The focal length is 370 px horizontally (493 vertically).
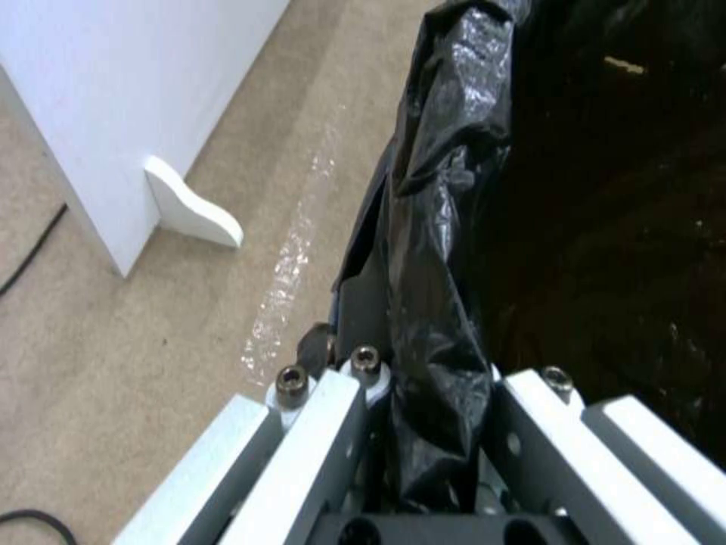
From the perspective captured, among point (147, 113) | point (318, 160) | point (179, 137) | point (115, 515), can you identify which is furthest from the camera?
point (318, 160)

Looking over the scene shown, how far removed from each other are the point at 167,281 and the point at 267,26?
532 mm

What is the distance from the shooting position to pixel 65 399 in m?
0.49

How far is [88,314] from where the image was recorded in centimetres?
55.2

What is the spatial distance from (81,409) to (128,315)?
0.371 feet

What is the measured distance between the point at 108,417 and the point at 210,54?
48.0 cm

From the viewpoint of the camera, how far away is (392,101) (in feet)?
2.79

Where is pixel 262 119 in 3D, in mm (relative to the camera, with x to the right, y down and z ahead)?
(-212, -242, 781)

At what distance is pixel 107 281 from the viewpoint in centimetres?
57.8

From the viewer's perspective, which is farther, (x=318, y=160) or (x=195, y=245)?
(x=318, y=160)

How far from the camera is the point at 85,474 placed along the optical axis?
1.505ft

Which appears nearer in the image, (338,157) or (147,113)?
(147,113)

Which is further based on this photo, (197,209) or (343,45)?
(343,45)

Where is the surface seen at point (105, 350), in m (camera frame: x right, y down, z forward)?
(-0.372, 0.086, 0.531)

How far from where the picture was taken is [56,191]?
2.123 ft

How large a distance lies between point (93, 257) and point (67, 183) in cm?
19.2

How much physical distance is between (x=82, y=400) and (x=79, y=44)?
0.34m

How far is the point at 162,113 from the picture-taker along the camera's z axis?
1.875 ft

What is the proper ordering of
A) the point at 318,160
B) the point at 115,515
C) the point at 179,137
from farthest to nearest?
the point at 318,160, the point at 179,137, the point at 115,515

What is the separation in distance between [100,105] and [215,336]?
0.893ft

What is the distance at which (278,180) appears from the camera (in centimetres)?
71.0

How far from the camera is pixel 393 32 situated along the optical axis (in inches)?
38.82

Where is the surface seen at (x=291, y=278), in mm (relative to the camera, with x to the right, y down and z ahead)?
(-117, 8, 616)
